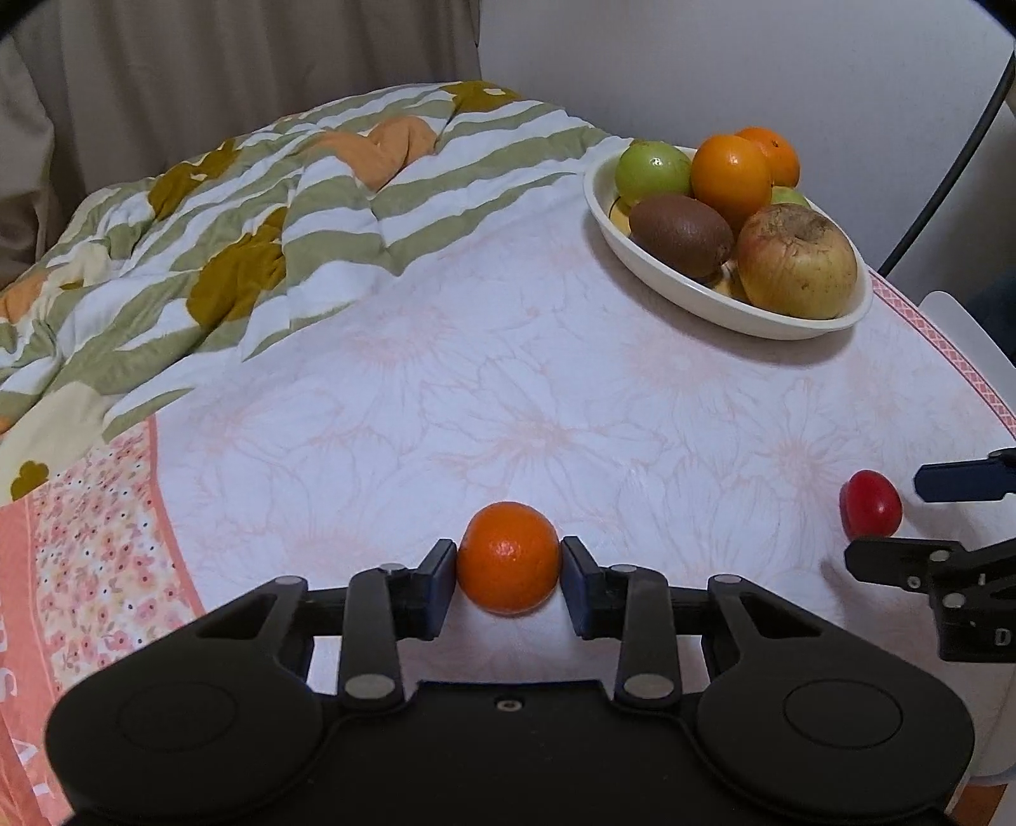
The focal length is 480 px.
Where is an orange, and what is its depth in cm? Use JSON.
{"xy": [509, 557], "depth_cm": 13.9}
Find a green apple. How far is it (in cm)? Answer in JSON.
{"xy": [651, 168], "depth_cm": 25.0}
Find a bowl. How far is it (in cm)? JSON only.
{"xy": [731, 314], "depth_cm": 20.9}
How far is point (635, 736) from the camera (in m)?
0.052
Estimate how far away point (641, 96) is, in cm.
78.3
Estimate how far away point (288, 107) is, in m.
0.922
